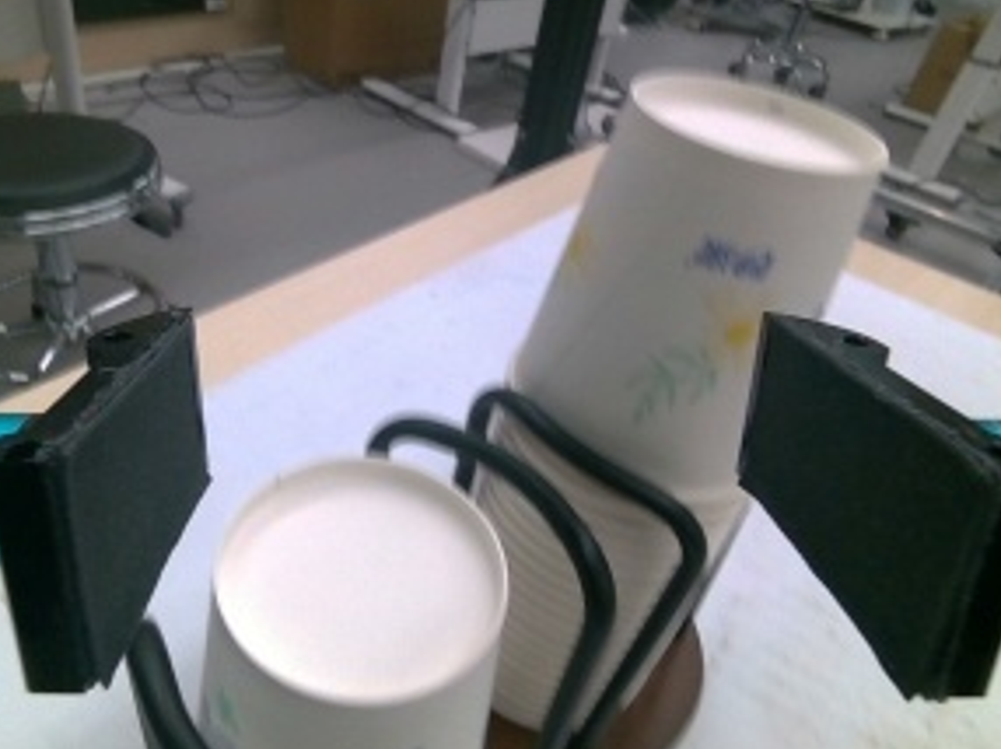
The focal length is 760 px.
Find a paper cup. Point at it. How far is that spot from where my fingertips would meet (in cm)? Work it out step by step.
Where the fingertips would meet: at (471, 400), depth: about 11.4 cm
Paper cup: at (362, 575), depth: about 13.8 cm
Forward = object depth - fingertip depth = 13.8 - 11.4 = 2.4 cm
Right of the fingertips: about -1.8 cm
Down from the fingertips: about 3.4 cm
Straight-line distance = sqrt(forward^2 + right^2 + down^2) = sqrt(2.4^2 + (-1.8)^2 + 3.4^2) = 4.5 cm
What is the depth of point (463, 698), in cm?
13.0
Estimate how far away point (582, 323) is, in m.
0.174
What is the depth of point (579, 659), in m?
0.160
